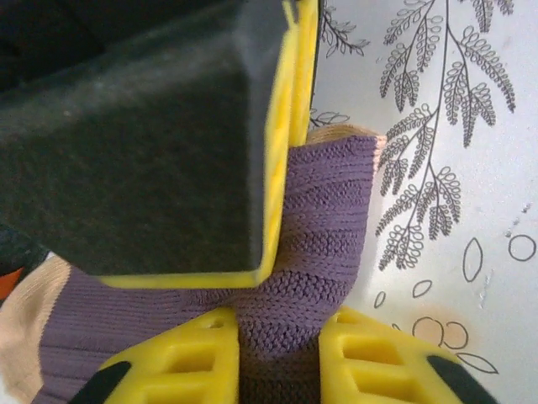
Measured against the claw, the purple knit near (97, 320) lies left.
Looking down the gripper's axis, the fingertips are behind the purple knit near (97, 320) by 0.035 meters.
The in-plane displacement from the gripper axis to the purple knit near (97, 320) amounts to 0.078 meters to the left and 0.036 meters down.
